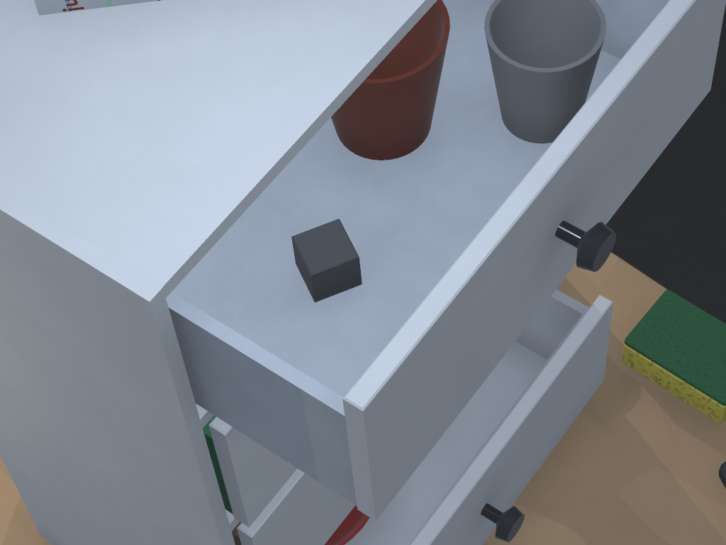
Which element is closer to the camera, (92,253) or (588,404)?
(92,253)

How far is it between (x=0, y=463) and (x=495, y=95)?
1.904 feet

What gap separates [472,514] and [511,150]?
33.7 centimetres

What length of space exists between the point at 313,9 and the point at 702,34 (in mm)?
227

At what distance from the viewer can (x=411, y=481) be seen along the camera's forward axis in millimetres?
1357

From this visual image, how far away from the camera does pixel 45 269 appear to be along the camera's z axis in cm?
88.5

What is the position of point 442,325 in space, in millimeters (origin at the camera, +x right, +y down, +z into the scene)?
(39, 26, 837)

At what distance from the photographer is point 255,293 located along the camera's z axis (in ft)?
3.222

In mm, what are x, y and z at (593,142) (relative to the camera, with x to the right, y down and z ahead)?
(121, -68, 899)

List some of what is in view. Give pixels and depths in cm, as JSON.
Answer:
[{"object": "block", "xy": [327, 260], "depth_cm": 95.6}]

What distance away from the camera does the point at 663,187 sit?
2595mm

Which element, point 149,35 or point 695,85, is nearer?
point 149,35

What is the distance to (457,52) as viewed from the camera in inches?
42.28

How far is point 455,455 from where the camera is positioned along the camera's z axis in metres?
1.367

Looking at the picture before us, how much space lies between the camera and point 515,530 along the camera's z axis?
126.6 centimetres

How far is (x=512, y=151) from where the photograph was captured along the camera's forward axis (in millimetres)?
1028

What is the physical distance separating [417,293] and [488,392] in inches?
17.19

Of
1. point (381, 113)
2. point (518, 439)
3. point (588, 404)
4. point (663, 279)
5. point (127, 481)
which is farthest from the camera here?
point (663, 279)
